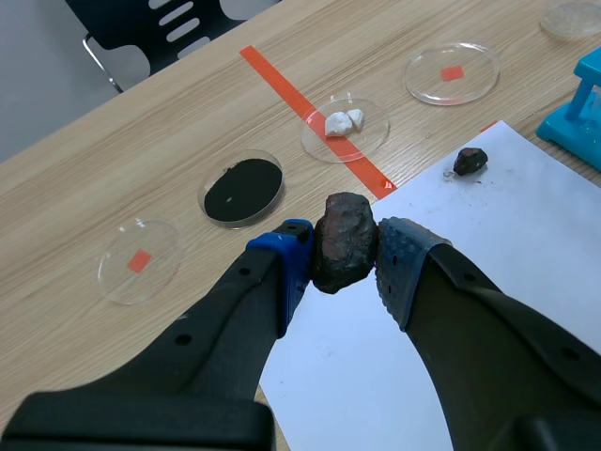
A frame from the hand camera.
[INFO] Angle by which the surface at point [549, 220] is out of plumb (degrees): 90
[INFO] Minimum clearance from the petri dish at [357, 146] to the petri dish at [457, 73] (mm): 36
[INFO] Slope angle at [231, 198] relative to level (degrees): 2
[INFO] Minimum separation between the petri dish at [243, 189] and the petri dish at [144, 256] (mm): 31
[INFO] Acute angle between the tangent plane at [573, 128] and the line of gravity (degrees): 81
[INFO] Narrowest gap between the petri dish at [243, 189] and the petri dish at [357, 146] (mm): 31
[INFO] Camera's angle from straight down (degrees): 35
